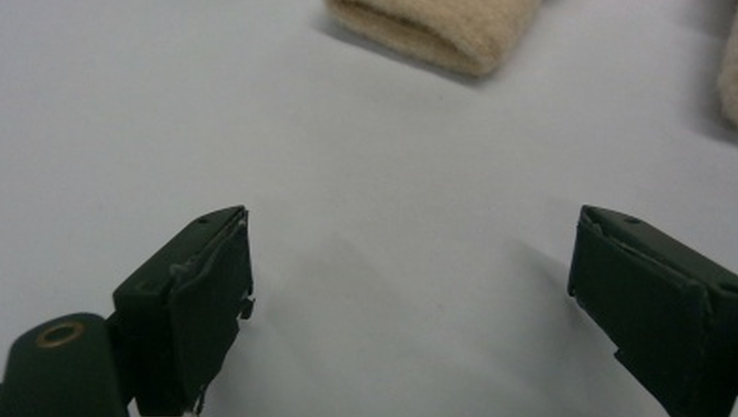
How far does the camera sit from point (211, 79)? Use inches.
about 6.0 inches

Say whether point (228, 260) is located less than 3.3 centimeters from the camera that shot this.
no

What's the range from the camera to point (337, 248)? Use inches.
about 4.5 inches

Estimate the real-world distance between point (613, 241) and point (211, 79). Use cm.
about 14.0 centimeters

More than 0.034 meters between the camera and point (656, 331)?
yes

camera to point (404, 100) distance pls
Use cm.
about 14.1 centimeters

